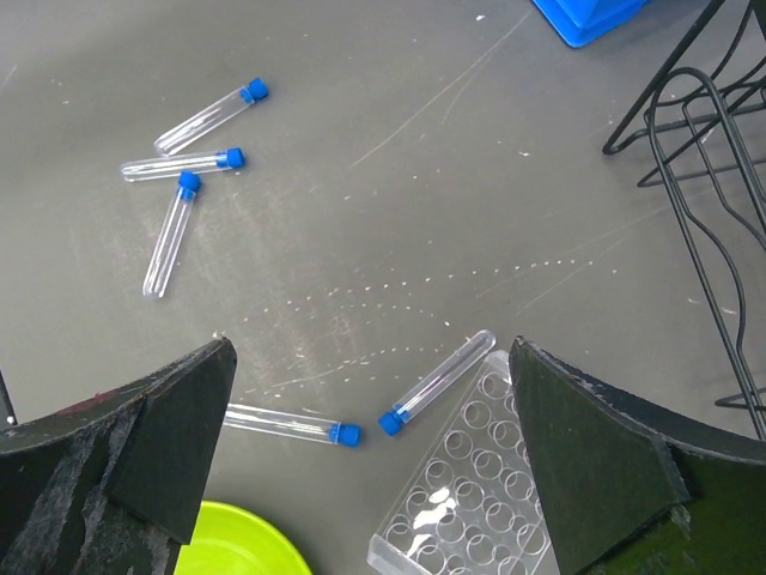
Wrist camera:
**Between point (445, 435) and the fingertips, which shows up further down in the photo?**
point (445, 435)

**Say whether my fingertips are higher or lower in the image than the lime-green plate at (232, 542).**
higher

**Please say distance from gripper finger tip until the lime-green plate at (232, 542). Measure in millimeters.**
about 191 mm

